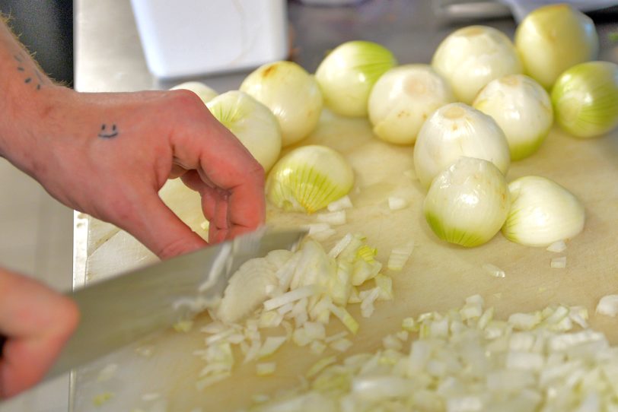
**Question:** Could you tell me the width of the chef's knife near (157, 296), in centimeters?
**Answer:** 4.2 cm

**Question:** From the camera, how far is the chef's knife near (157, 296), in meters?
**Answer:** 0.750 m

